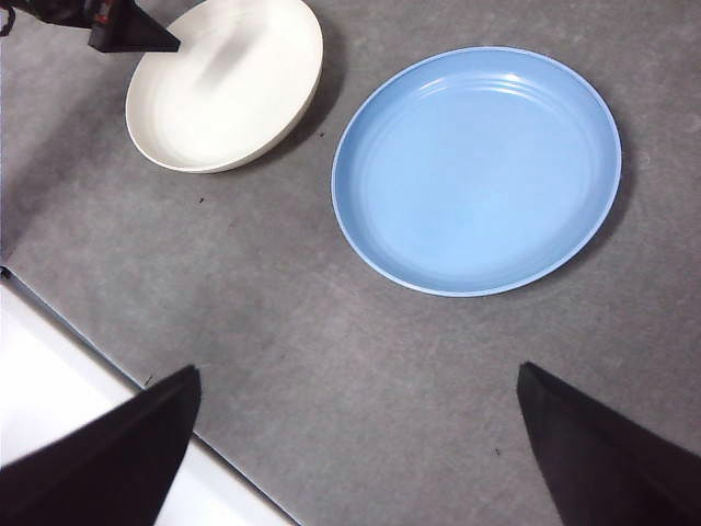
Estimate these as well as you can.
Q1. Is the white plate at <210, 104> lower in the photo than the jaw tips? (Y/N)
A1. N.

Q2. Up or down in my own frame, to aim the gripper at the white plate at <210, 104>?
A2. Move the gripper up.

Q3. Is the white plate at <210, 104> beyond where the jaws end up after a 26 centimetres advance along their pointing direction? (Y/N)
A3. Y

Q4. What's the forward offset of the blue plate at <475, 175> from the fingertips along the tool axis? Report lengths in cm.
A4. 26.2 centimetres or so.

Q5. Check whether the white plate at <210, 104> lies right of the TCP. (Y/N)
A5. N

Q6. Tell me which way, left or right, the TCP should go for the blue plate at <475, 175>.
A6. Confirmed: right.

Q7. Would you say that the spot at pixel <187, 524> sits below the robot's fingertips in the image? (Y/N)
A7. Y.

